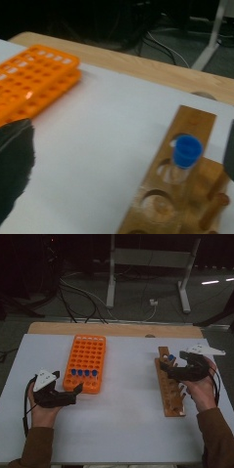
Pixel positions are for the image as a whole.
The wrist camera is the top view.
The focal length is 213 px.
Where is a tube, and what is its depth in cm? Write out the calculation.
Location: (184, 155)
Endpoints: (172, 157), (193, 163)
Size in pixels = √((193 - 172)² + (163 - 157)²) = 22 px
Physical size ≈ 1.3 cm
Depth = focal length × physical size / size in pixels = 213 × 1.3 / 22 = 12.6 cm
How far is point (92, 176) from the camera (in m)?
0.260
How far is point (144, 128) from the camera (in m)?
0.305
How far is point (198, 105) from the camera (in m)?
0.325
